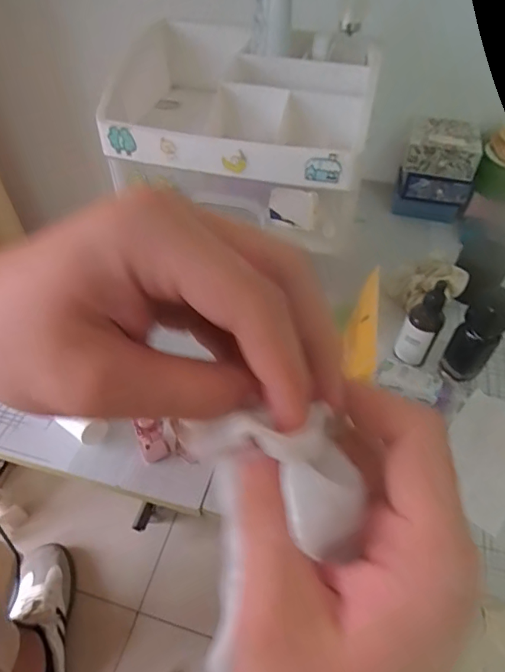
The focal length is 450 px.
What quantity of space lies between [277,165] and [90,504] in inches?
31.55

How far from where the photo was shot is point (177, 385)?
0.146 metres

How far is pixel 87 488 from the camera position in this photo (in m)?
0.924

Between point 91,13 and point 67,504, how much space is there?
2.833 feet

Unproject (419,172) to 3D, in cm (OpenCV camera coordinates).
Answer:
(24.1, -23.7, 65.6)

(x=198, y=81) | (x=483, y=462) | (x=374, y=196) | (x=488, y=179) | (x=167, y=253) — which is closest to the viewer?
(x=167, y=253)

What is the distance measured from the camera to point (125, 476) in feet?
1.385

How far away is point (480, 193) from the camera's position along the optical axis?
66.7 cm

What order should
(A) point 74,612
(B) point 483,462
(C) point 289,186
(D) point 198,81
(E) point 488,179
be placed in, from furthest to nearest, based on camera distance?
(A) point 74,612
(E) point 488,179
(D) point 198,81
(B) point 483,462
(C) point 289,186

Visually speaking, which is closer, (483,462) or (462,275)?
(483,462)

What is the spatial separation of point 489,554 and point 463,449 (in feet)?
0.330

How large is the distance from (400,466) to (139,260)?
107 millimetres

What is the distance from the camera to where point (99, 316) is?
0.139 metres

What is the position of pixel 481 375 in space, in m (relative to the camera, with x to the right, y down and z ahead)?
(0.254, 0.044, 0.505)

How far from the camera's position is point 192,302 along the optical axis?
142mm

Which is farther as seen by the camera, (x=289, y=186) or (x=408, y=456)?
(x=289, y=186)

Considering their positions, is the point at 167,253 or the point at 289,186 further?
the point at 289,186

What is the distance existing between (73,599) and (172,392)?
89.8 cm

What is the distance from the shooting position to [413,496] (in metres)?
0.147

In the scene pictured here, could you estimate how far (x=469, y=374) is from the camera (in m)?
0.484

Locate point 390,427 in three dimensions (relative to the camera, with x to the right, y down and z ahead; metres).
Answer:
(0.047, 0.031, 0.154)

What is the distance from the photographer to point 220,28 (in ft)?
1.526

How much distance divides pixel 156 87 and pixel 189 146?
0.161 meters
